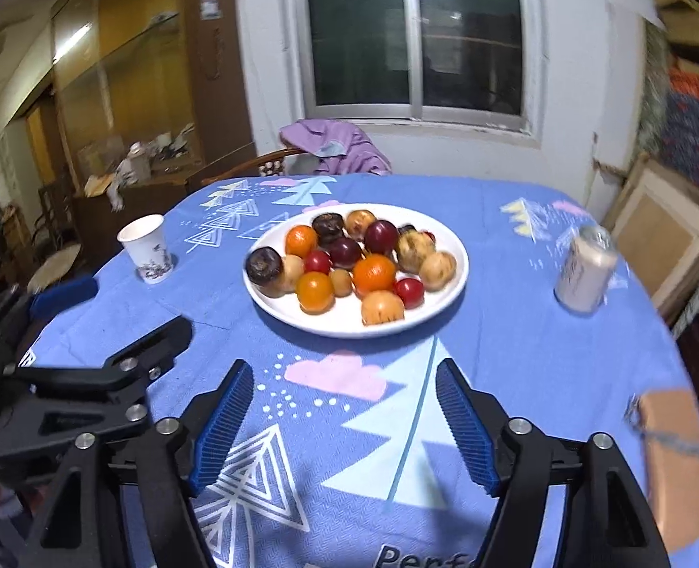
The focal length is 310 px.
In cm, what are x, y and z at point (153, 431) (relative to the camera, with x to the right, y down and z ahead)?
(-5.4, 4.1, 6.7)

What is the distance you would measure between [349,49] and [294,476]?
1.611m

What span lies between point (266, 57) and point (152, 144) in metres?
0.801

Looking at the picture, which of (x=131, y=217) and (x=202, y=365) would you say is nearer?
(x=202, y=365)

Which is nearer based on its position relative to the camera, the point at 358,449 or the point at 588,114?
the point at 358,449

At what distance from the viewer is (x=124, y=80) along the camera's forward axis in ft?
3.308

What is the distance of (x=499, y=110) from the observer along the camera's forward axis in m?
1.180

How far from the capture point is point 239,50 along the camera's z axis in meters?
1.114

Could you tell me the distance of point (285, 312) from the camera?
12.45 inches

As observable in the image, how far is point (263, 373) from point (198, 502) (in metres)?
0.135

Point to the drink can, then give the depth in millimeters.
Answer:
(585, 270), 264 millimeters

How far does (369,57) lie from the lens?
1196 millimetres

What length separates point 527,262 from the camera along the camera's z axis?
379mm

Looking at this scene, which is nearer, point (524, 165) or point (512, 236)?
point (512, 236)

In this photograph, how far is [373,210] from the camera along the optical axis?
0.448 meters

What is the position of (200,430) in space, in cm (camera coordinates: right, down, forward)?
(-4.2, 4.1, 7.4)

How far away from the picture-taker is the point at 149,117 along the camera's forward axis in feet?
4.019

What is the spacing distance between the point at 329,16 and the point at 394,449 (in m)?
1.672
